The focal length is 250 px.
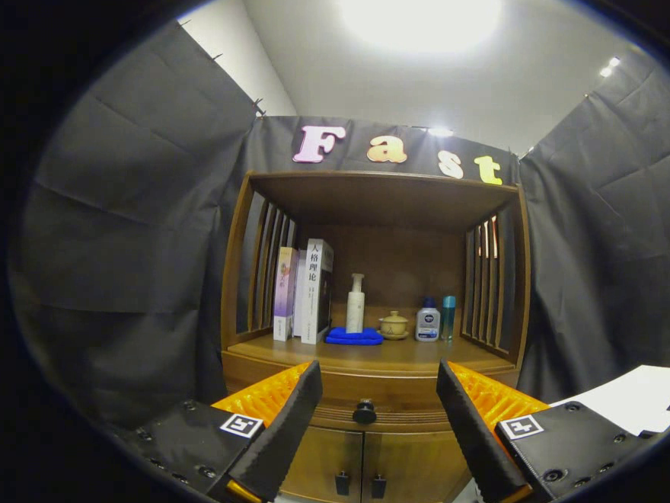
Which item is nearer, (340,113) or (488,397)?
(488,397)

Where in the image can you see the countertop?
[419,356]

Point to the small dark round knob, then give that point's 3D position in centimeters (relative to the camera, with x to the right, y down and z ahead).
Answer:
(364, 412), at (2.9, 27.3, 29.6)

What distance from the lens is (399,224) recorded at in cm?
71.0

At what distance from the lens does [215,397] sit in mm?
785

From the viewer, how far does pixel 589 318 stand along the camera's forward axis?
587mm

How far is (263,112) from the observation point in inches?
56.40

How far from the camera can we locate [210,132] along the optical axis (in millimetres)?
1014

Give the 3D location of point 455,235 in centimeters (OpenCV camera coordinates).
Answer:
(37.8, -6.4, 72.3)

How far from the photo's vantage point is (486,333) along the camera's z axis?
0.460 meters

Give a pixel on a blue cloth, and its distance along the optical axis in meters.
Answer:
(354, 336), 0.552 meters

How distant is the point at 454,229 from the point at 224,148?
1.214 meters

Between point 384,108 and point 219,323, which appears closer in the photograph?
point 219,323

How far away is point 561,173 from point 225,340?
5.637ft

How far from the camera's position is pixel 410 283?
2.344ft

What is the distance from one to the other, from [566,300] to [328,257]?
106.3cm

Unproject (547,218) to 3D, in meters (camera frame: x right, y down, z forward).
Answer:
(1.172, -0.245, 1.022)

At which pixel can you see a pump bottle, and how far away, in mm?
(355,304), 625 mm

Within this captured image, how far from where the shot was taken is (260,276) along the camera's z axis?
0.589m

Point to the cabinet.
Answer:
(369,461)

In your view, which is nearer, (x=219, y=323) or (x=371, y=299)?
(x=371, y=299)

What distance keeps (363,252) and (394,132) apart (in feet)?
3.726

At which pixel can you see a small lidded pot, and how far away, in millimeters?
(394,325), 600 millimeters
